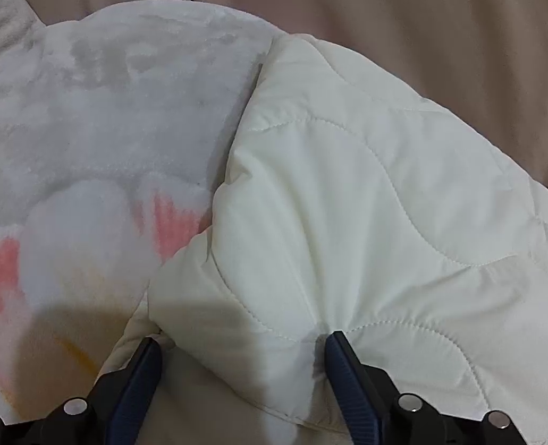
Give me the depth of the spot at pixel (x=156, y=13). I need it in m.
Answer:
Around 0.232 meters.
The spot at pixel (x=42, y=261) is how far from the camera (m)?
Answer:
Around 0.128 meters.
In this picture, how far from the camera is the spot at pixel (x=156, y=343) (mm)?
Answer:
Around 99 millimeters.
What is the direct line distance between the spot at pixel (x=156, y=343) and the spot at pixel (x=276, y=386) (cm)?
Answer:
Around 4.2 centimeters.
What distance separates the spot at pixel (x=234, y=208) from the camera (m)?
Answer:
Around 0.123 meters.
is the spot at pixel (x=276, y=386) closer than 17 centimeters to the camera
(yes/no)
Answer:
Yes.
